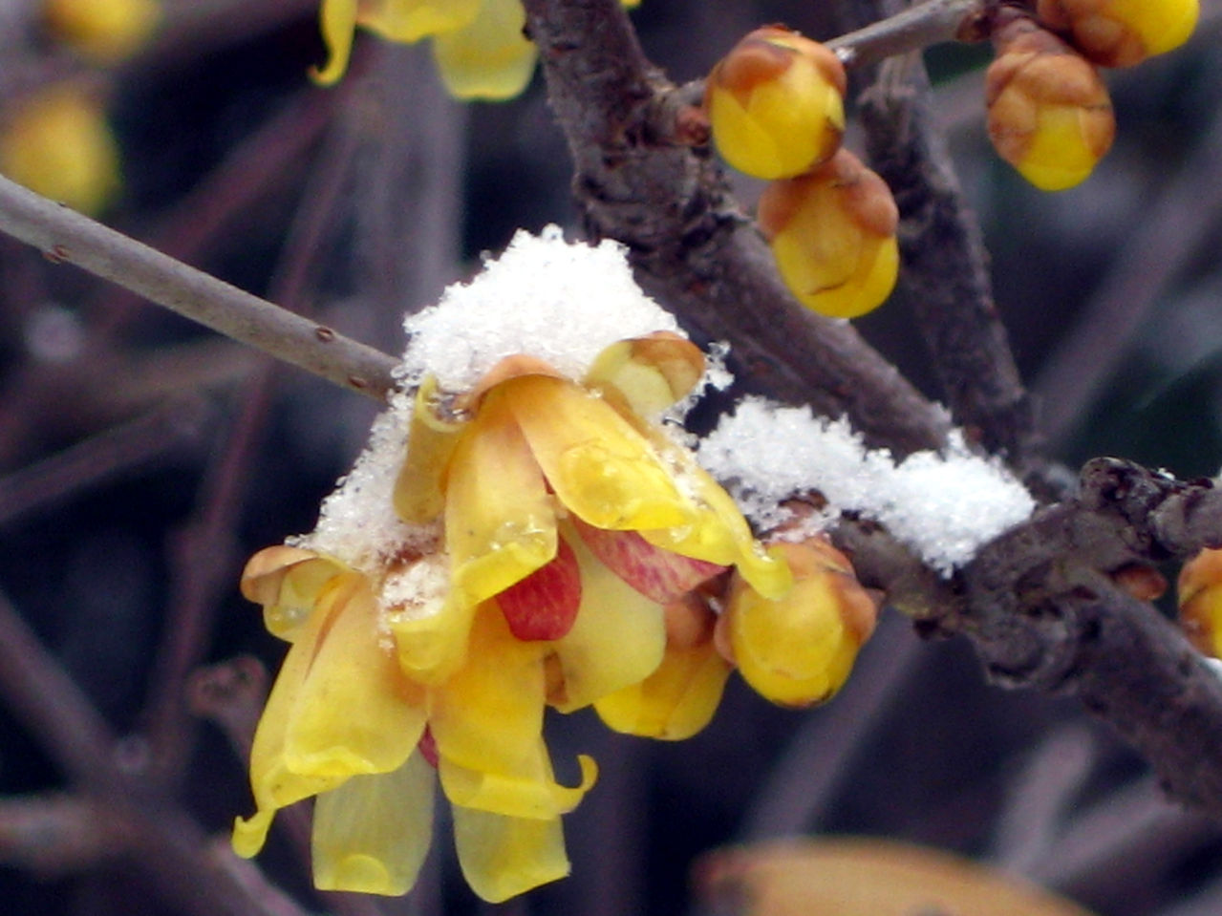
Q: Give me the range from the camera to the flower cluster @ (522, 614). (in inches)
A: It's roughly 5.0 inches from the lens.
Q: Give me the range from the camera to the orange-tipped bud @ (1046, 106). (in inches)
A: It's roughly 5.5 inches from the lens.
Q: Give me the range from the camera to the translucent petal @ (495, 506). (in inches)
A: It's roughly 4.9 inches from the lens.
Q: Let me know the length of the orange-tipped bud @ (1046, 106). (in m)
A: Roughly 0.012 meters at its longest.
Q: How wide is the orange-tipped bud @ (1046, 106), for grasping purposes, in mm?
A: Around 8 millimeters across.
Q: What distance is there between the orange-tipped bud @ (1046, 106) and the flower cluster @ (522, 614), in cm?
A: My estimate is 4.9 centimeters.
